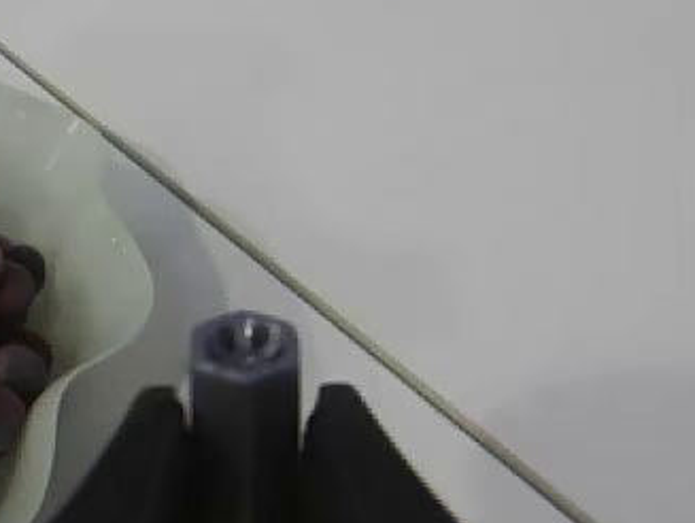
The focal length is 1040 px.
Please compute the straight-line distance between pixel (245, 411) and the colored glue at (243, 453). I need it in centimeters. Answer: 0.5 cm.
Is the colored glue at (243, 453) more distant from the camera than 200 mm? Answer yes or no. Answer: No.
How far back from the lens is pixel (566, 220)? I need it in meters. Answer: 0.374 m.
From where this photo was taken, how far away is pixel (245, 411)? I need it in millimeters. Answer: 104 mm.
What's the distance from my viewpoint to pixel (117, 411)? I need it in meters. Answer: 0.336 m.
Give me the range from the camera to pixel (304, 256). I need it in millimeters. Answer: 370 mm.
